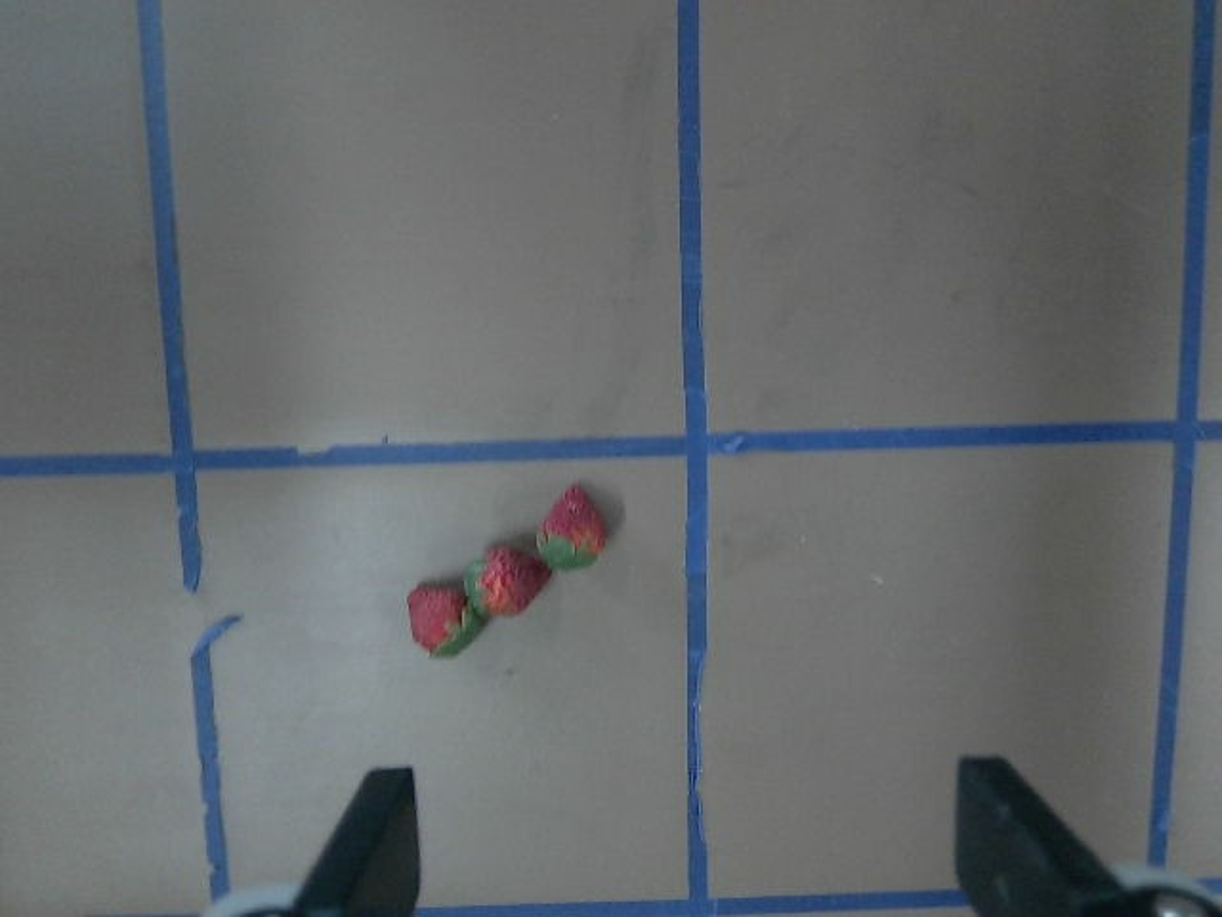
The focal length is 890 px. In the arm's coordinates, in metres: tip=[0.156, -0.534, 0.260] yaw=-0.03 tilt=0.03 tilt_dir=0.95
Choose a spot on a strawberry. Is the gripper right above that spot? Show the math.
Strawberry: pixel (575, 530)
Spot straight below the gripper: (634, 538)
Error right in the image ~ -0.027 m
Error up in the image ~ 0.008 m
Image right, in the arm's axes = (cos(yaw), sin(yaw)) = (cos(-0.03), sin(-0.03)) = (1.000, -0.030)
Image up, in the arm's axes = (-sin(yaw), cos(yaw)) = (0.030, 1.000)
Move = error right * image right + error up * image up = -0.027 * (1.000, -0.030) + 0.008 * (0.030, 1.000) = (-0.027, 0.009) m
New position = tip + move = (0.156, -0.534) + (-0.027, 0.009) = (0.129, -0.525) m
Distance to move = sqrt((-0.027)**2 + 0.009**2) = 0.028 m
Lined up (within 0.02 m)? 0.028 >= 0.02, so no
